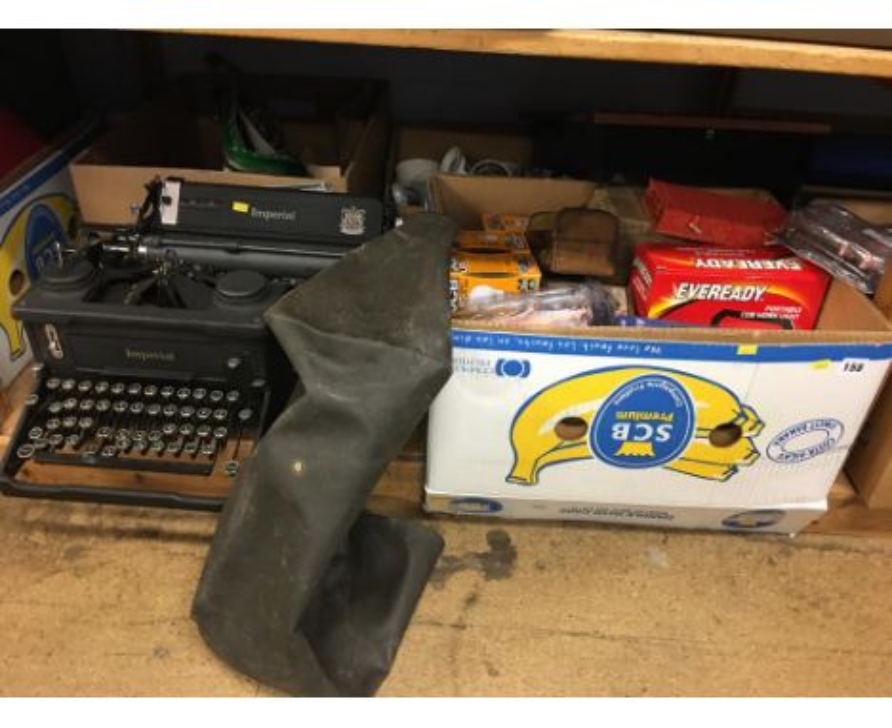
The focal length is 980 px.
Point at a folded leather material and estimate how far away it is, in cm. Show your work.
Position in the image: (326, 467)
Edges: (281, 688), (414, 216)
Span in the image = sqrt((414 - 281)^2 + (688 - 216)^2) = 490 px
Actual span ≈ 50.2 cm
Distance from the camera = focal length * actual span / span in the image = 980 * 50.2 / 490 = 100.4 cm
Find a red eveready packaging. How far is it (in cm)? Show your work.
Position in the image: (727, 286)
Edges: (629, 279), (826, 292)
Span in the image = sqrt((826 - 629)^2 + (292 - 279)^2) = 197 px
Actual span ≈ 23.7 cm
Distance from the camera = focal length * actual span / span in the image = 980 * 23.7 / 197 = 117.9 cm
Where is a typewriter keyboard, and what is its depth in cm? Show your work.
Position in the image: (141, 425)
Edges: (23, 424), (260, 425)
Span in the image = sqrt((260 - 23)^2 + (425 - 424)^2) = 237 px
Actual span ≈ 28.0 cm
Distance from the camera = focal length * actual span / span in the image = 980 * 28.0 / 237 = 115.8 cm
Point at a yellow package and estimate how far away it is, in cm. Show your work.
Position in the image: (490, 275)
Edges: (450, 281), (540, 271)
Span in the image = sqrt((540 - 450)^2 + (281 - 271)^2) = 91 px
Actual span ≈ 10.8 cm
Distance from the camera = focal length * actual span / span in the image = 980 * 10.8 / 91 = 116.3 cm
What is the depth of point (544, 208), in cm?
135.2
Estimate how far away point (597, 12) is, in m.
0.944
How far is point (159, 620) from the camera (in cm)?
108.2
